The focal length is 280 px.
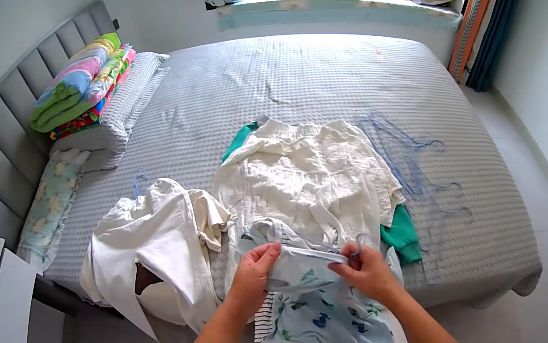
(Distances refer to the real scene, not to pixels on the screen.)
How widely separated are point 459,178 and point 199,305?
0.85 m

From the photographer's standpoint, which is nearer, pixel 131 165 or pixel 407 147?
pixel 407 147

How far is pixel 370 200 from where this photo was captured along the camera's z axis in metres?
0.69

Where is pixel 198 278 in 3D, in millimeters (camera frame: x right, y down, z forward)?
(-199, 259, 639)

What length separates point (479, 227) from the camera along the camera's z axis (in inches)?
24.66

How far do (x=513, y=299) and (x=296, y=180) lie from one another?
1.10 m

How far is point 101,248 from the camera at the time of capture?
713mm

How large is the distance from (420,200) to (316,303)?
436 mm

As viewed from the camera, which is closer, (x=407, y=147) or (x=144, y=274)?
(x=144, y=274)

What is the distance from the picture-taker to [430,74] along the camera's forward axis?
1.18 m

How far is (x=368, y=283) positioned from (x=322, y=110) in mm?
746

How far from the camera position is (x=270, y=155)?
0.84m

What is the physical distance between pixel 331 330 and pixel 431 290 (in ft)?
0.99

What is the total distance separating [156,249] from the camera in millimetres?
694

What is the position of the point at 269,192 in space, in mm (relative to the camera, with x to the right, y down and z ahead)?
(-11, 57, 745)

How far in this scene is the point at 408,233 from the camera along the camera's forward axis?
62.9cm

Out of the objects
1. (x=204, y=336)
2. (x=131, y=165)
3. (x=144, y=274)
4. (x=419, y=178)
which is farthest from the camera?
(x=131, y=165)

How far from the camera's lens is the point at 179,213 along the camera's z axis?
0.77 meters

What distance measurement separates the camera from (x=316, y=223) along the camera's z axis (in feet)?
2.25

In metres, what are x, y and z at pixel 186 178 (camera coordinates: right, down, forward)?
(-0.294, 0.015, 0.896)

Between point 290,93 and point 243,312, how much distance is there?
91.0 cm

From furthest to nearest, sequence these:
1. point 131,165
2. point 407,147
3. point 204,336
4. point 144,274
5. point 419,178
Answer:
point 131,165
point 407,147
point 419,178
point 144,274
point 204,336
